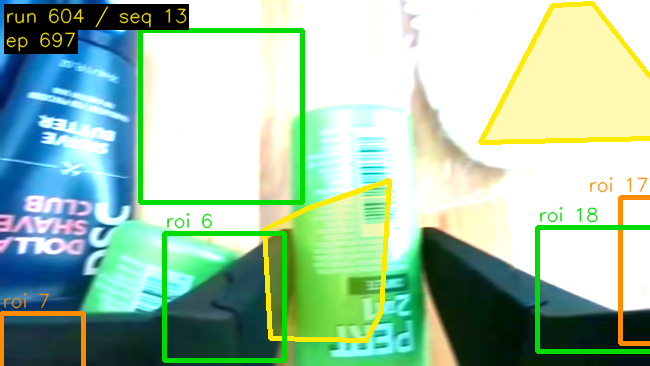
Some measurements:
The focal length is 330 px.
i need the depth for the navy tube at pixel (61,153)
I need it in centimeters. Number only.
10
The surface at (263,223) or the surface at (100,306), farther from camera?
surface at (263,223)
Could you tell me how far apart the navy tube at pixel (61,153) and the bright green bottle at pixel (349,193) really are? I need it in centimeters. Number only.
9
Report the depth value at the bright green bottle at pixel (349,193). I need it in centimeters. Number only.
9
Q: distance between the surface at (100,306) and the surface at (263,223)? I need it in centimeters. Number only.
5
